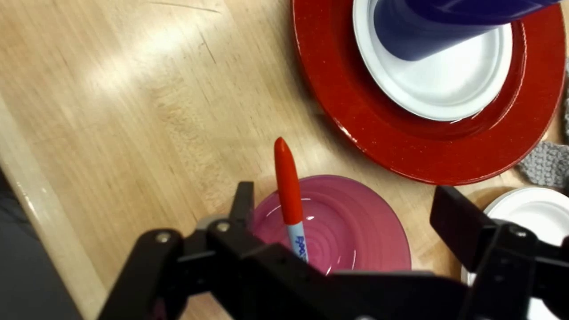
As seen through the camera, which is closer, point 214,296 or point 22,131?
point 214,296

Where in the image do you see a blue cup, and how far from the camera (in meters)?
(413, 31), 0.233 meters

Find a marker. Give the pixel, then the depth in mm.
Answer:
(289, 191), 178 mm

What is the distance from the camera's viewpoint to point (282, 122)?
0.802ft

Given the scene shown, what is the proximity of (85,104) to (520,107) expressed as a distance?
0.337 metres

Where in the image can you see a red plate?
(427, 155)

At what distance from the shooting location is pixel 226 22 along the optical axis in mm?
239

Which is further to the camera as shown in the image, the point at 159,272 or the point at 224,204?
the point at 224,204

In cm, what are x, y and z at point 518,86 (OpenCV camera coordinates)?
(20.4, -6.4, 28.4)

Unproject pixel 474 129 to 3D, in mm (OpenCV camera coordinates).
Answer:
(157, -25, 271)

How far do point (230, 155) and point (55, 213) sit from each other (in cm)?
11.2

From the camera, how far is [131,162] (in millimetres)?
214

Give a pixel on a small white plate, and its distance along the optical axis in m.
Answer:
(466, 84), 0.274 m

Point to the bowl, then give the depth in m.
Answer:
(377, 235), 0.229 m

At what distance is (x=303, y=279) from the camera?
0.084 metres

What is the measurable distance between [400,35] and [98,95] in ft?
0.708

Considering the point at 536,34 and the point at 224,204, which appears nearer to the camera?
the point at 224,204

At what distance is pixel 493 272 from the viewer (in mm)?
87

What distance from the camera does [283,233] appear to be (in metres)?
0.231

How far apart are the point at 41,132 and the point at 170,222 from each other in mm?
95

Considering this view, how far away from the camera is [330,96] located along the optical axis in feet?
0.761

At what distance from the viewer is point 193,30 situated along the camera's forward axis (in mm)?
232
